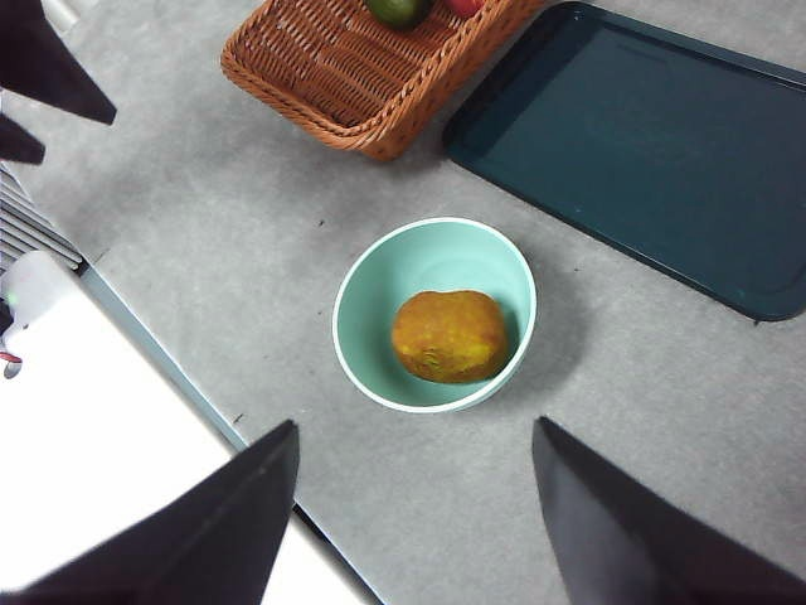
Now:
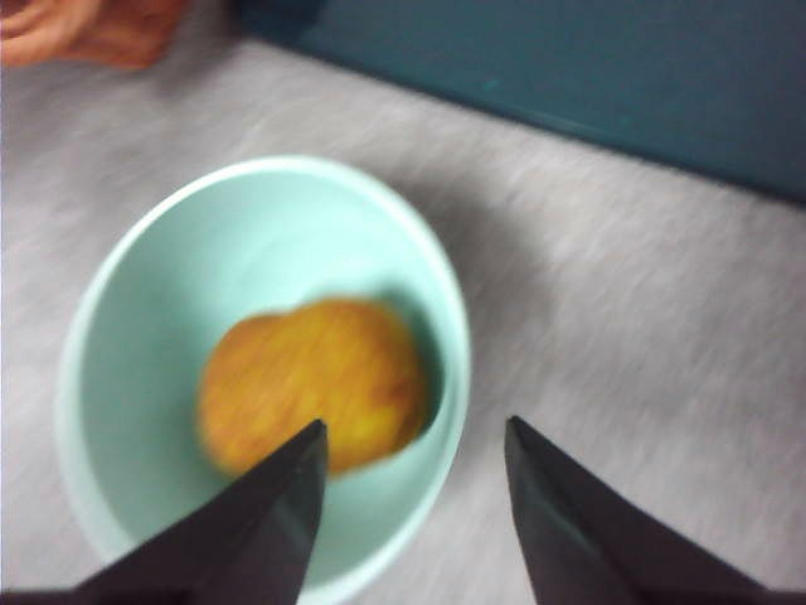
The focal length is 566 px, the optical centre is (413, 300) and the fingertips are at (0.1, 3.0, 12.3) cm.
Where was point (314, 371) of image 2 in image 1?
[457, 317]
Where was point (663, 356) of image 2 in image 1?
[641, 367]
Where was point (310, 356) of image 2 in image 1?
[456, 311]
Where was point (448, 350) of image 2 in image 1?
[524, 332]
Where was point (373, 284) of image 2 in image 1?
[492, 293]
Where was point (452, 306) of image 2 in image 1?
[532, 310]
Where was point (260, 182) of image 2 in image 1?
[446, 227]
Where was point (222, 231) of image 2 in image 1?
[418, 249]
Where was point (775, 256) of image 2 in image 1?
[714, 330]
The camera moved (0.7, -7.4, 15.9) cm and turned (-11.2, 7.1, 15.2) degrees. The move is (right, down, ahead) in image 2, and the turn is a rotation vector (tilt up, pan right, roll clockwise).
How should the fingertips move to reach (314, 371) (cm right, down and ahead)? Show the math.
In image 1: (457, 317)
Lens distortion: small
Corrected for the turn = (457, 317) rotated by (11.2, -7.1, -15.2) degrees = (376, 204)
Parallax in y = 204 - 371 = -167 px
Pixels from centre = 204 - 300 = -96 px
Depth = (focal length × move down - pixels from centre × move ahead) / parallax = (566 × (-7.4) - (-96) × 15.9) / (-167) = (-4188.4 - (-1526.4)) / (-167) = -2662 / (-167) = 15.9 cm
Right of the camera = (x - centre x) × depth / focal length = (314 - 413) × 15.9 / 566 = -2.8 cm
Down from the camera = (y - centre y) × depth / focal length = (371 - 300) × 15.9 / 566 = 2.0 cm
Offset = (right, down, depth) - fingertips = (-2.8, 2.0, 15.9) - (0.1, 3.0, 12.3) = (-2.9, -1.0, 3.6) cm
If I closed now, would that point be between the fingertips? no
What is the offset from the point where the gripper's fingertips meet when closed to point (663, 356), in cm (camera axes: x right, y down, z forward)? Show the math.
In image 1: (641, 367)
Lens distortion: small
Corrected for the turn = (641, 367) rotated by (11.2, -7.1, -15.2) degrees = (559, 206)
Parallax in y = 206 - 356 = -150 px
Pixels from centre = 206 - 300 = -94 px
Depth = (focal length × move down - pixels from centre × move ahead) / parallax = (566 × (-7.4) - (-94) × 15.9) / (-150) = (-4188.4 - (-1494.6)) / (-150) = -2693.8 / (-150) = 18.0 cm
Right of the camera = (x - centre x) × depth / focal length = (663 - 413) × 18.0 / 566 = 8.0 cm
Down from the camera = (y - centre y) × depth / focal length = (356 - 300) × 18.0 / 566 = 1.8 cm
Offset = (right, down, depth) - fingertips = (8.0, 1.8, 18.0) - (0.1, 3.0, 12.3) = (7.9, -1.2, 5.7) cm
If I closed now, would that point be between the fingertips? no
